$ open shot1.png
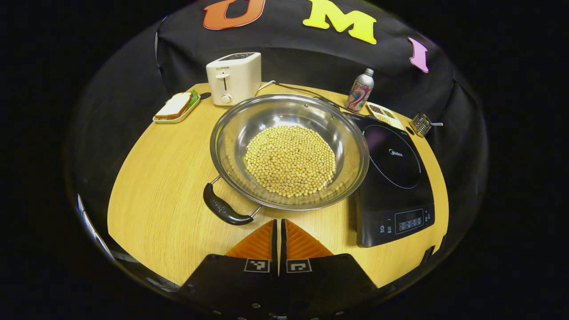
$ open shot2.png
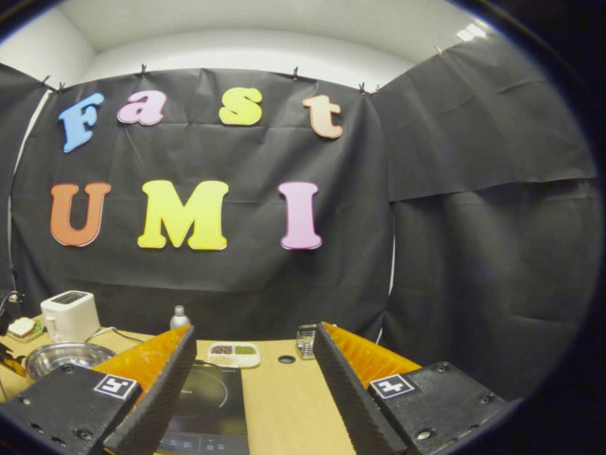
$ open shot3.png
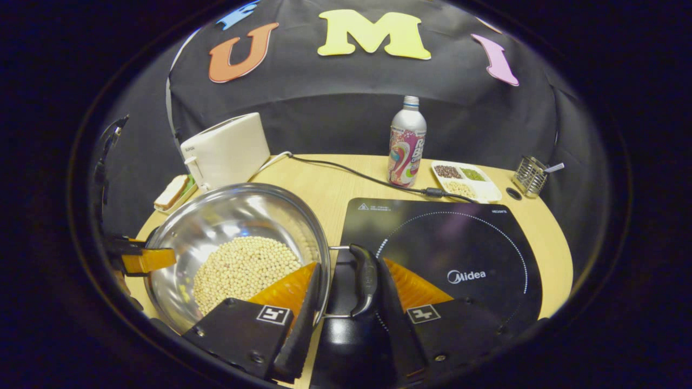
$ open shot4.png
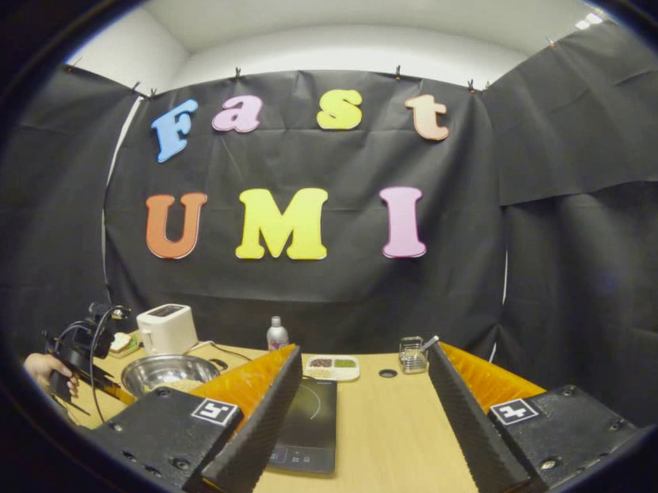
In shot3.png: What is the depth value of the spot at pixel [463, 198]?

11.0 in

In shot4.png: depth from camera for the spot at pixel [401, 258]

37.1 in

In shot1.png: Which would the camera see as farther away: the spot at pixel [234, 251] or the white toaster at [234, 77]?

the white toaster at [234, 77]

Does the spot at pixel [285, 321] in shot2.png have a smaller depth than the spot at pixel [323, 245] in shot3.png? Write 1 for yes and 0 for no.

0

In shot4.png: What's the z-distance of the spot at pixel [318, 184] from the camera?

39.7 in

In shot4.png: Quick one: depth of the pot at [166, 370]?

19.7 in

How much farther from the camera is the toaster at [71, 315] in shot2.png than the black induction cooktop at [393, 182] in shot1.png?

6.5 in

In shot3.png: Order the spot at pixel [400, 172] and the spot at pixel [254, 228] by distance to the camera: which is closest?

the spot at pixel [254, 228]

